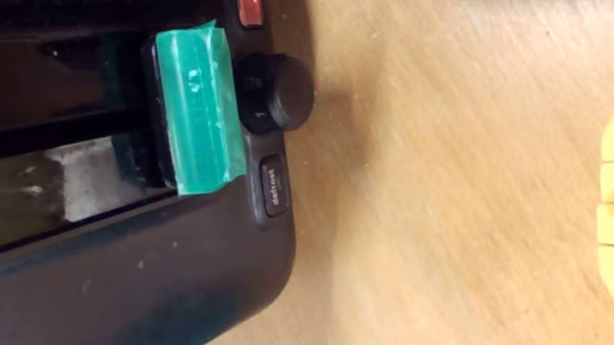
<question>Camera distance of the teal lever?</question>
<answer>The teal lever is at a depth of 9.2 inches.</answer>
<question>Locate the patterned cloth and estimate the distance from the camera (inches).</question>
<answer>I don't see a patterned cloth.</answer>
